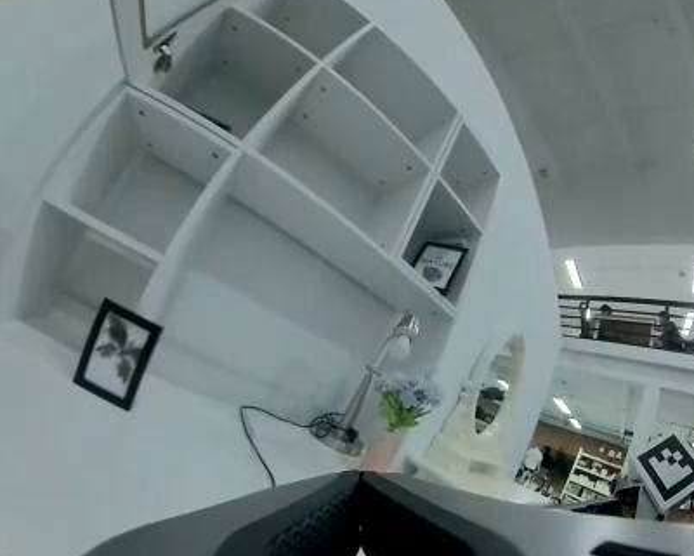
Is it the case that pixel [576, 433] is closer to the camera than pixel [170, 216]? nope
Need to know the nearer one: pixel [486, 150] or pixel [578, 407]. pixel [486, 150]
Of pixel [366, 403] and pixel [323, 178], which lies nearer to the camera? pixel [366, 403]
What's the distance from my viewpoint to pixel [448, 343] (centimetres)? 71.7 cm
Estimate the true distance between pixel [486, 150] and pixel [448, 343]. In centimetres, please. 72.4 cm
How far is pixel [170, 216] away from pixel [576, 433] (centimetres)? 603.3 cm
